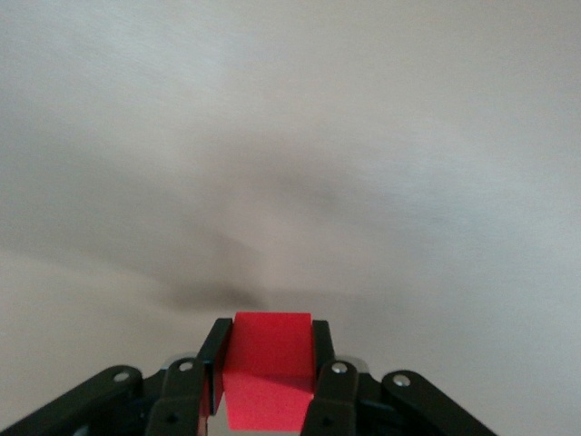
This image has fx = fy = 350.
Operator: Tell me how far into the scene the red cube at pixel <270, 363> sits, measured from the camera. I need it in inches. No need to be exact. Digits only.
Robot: 5
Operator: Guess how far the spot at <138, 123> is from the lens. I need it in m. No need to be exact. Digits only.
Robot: 0.17
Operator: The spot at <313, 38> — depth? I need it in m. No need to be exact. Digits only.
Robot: 0.16
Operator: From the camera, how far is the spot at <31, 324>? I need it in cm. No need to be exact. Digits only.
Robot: 20
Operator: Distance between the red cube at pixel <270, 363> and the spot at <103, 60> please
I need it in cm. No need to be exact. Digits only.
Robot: 15
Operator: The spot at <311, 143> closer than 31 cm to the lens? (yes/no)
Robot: yes
